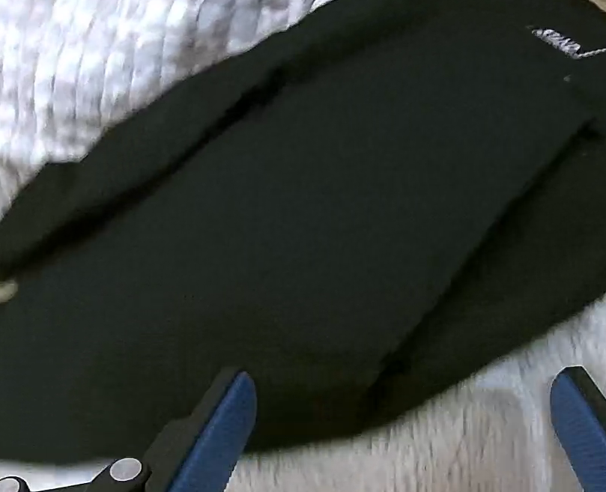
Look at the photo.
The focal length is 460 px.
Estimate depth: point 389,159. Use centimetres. 16.2 centimetres
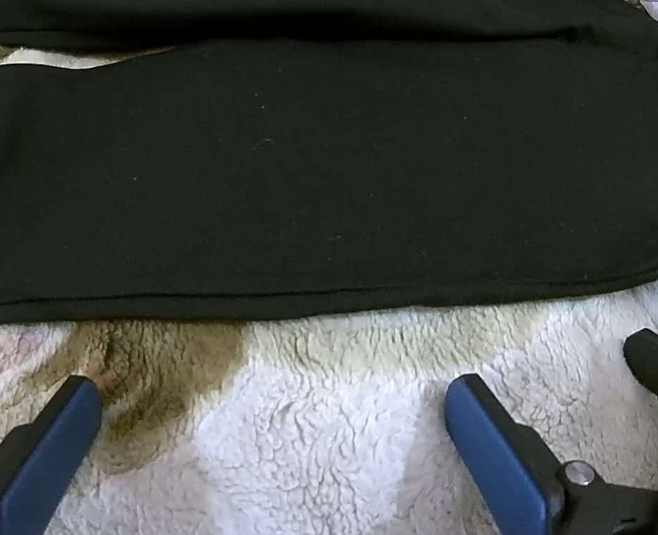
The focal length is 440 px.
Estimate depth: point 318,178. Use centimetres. 15.2 centimetres
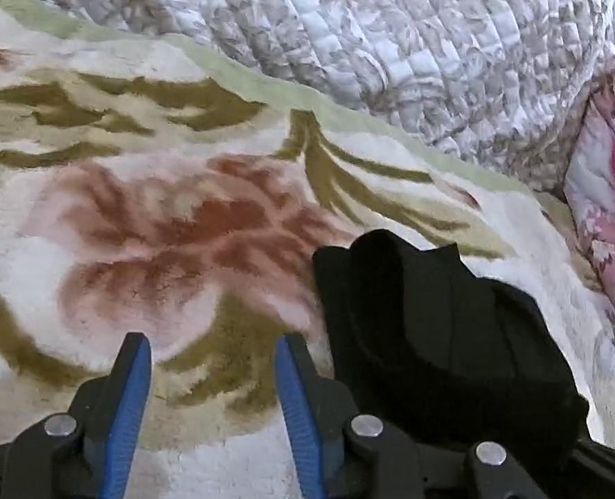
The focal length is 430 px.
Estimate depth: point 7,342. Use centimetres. 13.6 centimetres
